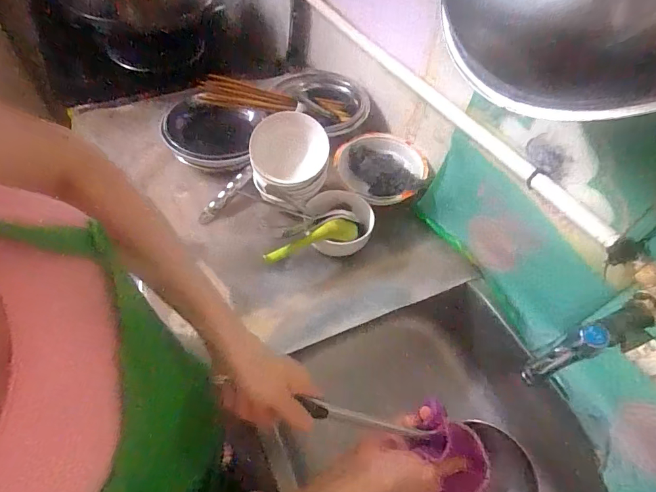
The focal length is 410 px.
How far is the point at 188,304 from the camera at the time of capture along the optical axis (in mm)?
367

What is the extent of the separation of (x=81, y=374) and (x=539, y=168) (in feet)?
1.623

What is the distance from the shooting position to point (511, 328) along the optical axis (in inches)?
23.97

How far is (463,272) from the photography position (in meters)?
0.624

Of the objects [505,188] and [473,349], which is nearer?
[505,188]

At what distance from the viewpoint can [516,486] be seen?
1.305 ft

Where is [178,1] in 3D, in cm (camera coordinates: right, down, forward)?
(-34.1, -55.9, 90.8)

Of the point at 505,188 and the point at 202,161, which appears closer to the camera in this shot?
the point at 505,188

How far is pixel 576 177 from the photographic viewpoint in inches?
18.05

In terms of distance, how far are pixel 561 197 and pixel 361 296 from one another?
0.283 metres

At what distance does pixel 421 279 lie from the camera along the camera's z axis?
619mm

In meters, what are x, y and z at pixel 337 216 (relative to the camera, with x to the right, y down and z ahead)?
(0.014, -0.044, 0.605)

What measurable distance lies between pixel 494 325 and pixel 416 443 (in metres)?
0.277

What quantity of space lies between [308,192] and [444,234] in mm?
231

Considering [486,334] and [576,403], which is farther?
[486,334]

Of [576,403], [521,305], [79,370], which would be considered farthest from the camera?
[521,305]

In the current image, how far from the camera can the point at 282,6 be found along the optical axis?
2.745 ft

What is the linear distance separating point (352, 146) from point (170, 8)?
608 millimetres

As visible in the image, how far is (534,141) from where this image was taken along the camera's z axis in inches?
19.41

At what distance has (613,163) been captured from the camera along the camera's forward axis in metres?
0.421

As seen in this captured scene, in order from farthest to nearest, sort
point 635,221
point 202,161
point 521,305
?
point 202,161
point 521,305
point 635,221

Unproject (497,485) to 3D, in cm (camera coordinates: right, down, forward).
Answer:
(16.4, 23.2, 40.3)

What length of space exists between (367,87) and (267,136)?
0.325 metres
